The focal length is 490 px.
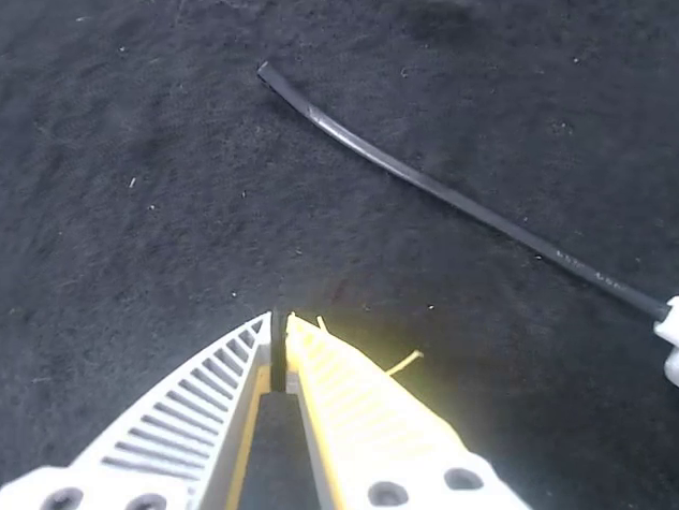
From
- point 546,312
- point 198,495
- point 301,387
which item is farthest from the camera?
point 546,312

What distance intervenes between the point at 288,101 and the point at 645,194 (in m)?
0.10

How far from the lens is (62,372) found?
13.7 cm

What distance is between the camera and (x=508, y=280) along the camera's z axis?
131mm

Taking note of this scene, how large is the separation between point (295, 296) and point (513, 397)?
0.06 m

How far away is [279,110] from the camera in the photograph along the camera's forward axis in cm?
14.1

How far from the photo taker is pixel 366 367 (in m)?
0.10

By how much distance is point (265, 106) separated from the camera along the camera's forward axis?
0.466 feet

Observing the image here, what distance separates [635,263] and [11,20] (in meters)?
0.20

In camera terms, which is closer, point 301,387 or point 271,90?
point 301,387

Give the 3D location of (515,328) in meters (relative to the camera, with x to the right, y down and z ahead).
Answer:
(0.046, 0.019, 0.129)

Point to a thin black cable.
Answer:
(424,183)

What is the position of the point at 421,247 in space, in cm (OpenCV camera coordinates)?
(2.2, -0.2, 13.3)

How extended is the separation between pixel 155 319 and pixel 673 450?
0.455 feet

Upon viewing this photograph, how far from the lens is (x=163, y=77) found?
14.6cm

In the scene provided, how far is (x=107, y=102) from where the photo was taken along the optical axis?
0.15 meters

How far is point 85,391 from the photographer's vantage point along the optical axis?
0.446 ft

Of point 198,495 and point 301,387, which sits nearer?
point 198,495
